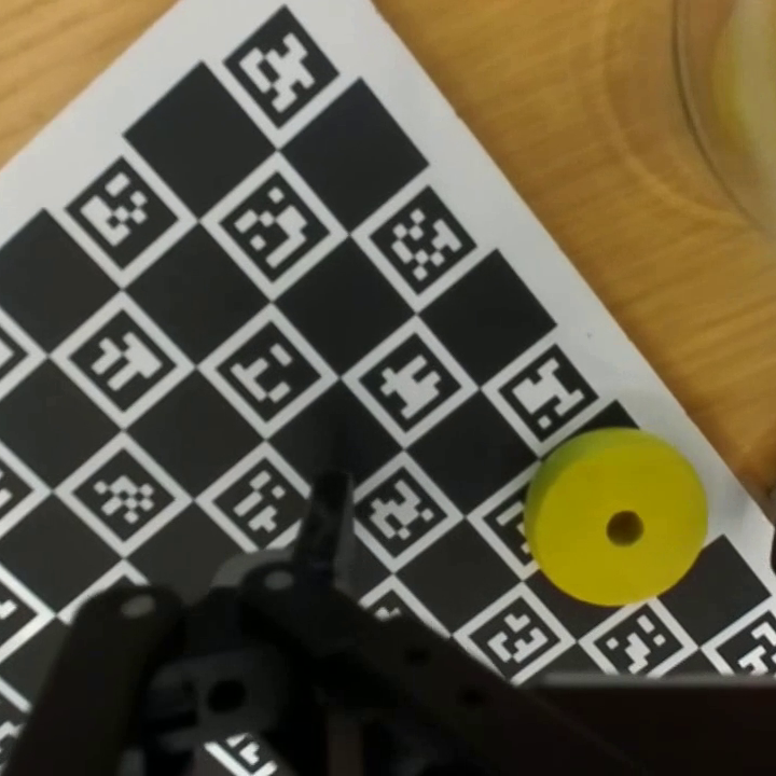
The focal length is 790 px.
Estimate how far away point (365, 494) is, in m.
0.164
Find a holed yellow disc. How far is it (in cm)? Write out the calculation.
Position in the image: (620, 500)
Endpoints: (523, 517), (707, 517)
Size in pixels = 707 - 523 = 184 px
Actual size: about 3.7 cm
Depth = focal length * actual size / size in pixels = 790 * 3.7 / 184 = 15.9 cm
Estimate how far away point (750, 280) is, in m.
0.162
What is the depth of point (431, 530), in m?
0.167
